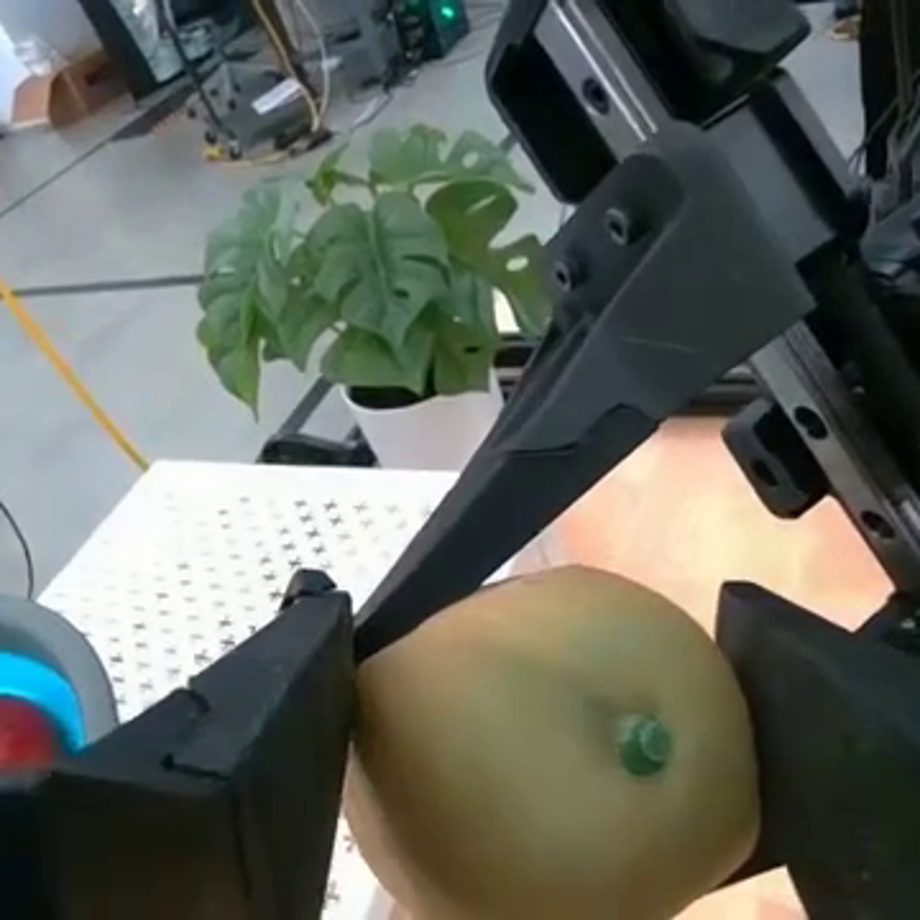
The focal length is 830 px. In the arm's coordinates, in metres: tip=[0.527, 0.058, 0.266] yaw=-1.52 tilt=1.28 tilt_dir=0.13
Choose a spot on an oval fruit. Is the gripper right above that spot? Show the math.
Oval fruit: at (550, 744)
Where the gripper would land: (542, 612)
Offset right in the image ≈ 0.002 m
Offset up in the image ≈ -0.027 m
Image right, in the arm's axes = (cos(yaw), sin(yaw)) = (cos(-1.52), sin(-1.52)) = (0.051, -0.999)
Image up, in the arm's axes = (-sin(yaw), cos(yaw)) = (0.999, 0.051)
Move = offset right × image right + offset up × image up = 0.002 × (0.051, -0.999) + (-0.027) × (0.999, 0.051) = (-0.027, -0.003) m
Goal = tip + move = (0.527, 0.058) + (-0.027, -0.003) = (0.500, 0.055) m
Distance to move = √((-0.027)² + (-0.003)²) = 0.027 m
Lined up (within 0.02 m)? 0.027 ≥ 0.02, so no
